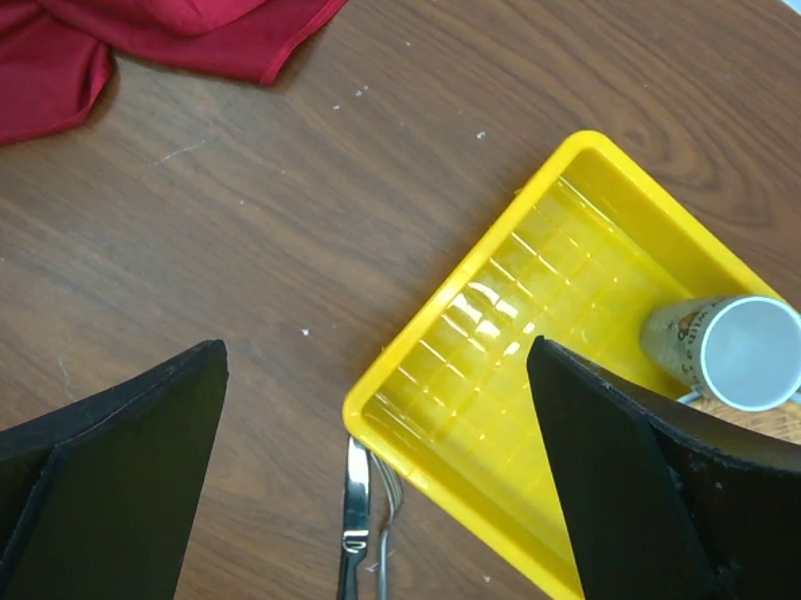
Input: Where is the cloth near (31, 23) left-right relative to the gripper fingers, and how far? Use a full sentence.
Output: The TCP must translate sideways to align with the cloth near (31, 23), by 24.6 cm left.
Input: The fork: nearer than 10 cm to the end effector's fingertips? Write 1 for yes and 0 for no.
Output: 0
Input: How far forward is the cloth near (31, 23), measured from the fingertips along where the gripper points? Use a full sentence.
Output: The approach depth from the fingertips to the cloth near (31, 23) is about 29.5 cm.
